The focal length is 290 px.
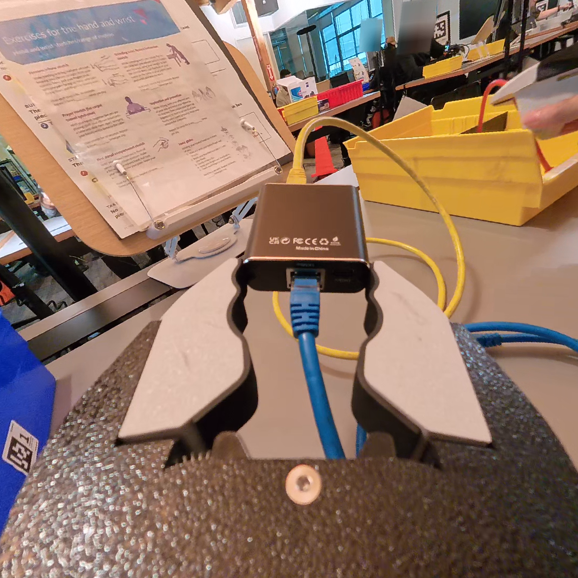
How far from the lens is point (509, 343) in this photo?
0.197 metres

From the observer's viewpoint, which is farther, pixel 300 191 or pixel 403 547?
pixel 300 191

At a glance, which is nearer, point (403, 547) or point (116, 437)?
point (403, 547)

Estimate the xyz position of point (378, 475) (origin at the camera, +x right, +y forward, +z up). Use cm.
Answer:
(1.6, 5.0, -3.2)

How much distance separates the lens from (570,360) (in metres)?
0.174

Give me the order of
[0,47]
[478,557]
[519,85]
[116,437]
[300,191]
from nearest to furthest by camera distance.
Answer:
[478,557], [116,437], [300,191], [519,85], [0,47]

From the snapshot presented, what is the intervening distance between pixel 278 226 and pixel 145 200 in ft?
0.980

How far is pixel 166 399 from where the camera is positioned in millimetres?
69

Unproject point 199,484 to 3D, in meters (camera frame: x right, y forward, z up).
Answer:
(-0.015, 0.050, -0.033)

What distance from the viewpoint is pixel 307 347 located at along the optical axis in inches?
4.13

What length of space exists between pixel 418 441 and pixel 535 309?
226 millimetres

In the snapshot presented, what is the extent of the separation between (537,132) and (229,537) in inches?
15.10

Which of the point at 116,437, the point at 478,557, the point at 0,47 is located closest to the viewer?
the point at 478,557

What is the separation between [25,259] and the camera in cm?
228.9

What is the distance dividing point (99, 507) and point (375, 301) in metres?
0.084

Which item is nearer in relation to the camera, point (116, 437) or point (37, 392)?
point (116, 437)

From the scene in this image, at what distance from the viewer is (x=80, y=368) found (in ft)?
1.159

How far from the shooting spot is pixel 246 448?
202 mm

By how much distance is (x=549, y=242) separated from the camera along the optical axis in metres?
0.268

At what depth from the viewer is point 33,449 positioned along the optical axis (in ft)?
0.794

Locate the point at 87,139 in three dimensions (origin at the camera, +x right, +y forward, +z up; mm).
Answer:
(-236, 354, 178)

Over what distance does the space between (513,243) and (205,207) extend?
35.7cm

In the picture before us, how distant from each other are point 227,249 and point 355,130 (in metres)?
0.340
